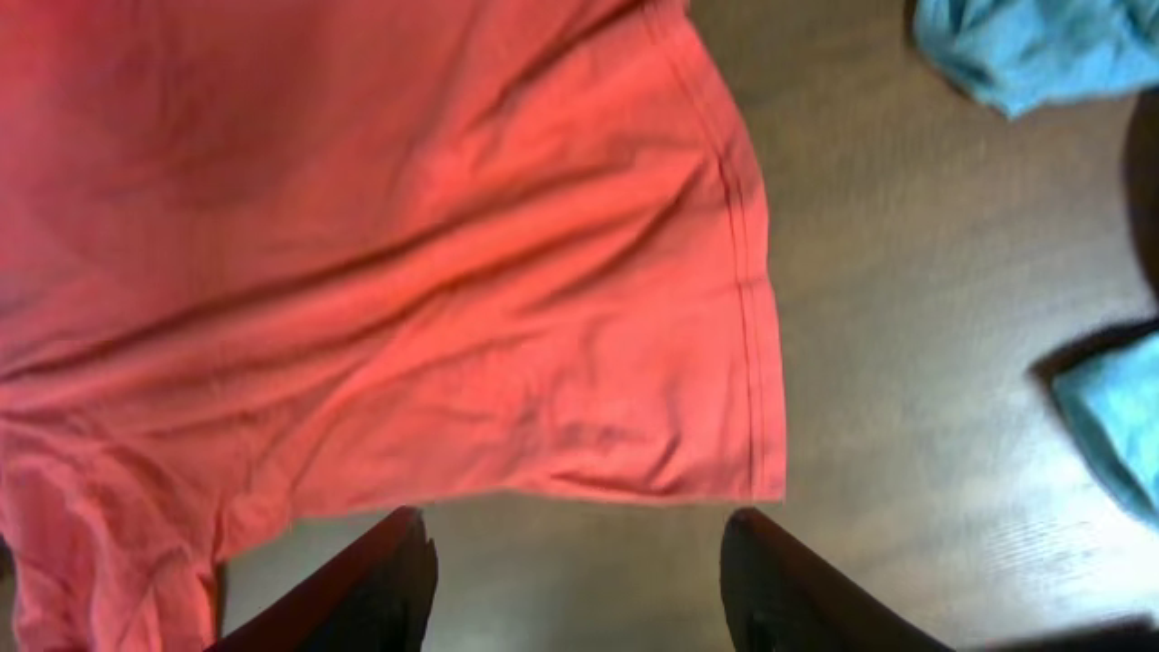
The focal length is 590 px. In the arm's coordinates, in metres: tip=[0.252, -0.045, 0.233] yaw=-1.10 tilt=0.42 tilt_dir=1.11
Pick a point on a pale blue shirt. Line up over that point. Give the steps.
Pale blue shirt: pixel (1033, 44)
Spot straight below the gripper: (687, 346)
Offset right in the picture ≈ 0.146 m
Offset up in the picture ≈ 0.141 m
Picture right, in the arm's axes = (cos(yaw), sin(yaw)) = (cos(-1.10), sin(-1.10)) = (0.454, -0.891)
Picture up, in the arm's axes = (-sin(yaw), cos(yaw)) = (0.891, 0.454)
Move = offset right × picture right + offset up × picture up = 0.146 × (0.454, -0.891) + 0.141 × (0.891, 0.454) = (0.192, -0.066) m
Target = tip + move = (0.252, -0.045) + (0.192, -0.066) = (0.444, -0.111) m
Distance to move = √(0.192² + (-0.066)²) = 0.203 m
Lined up before moving (within 0.02 m)? 0.203 ≥ 0.02, so no
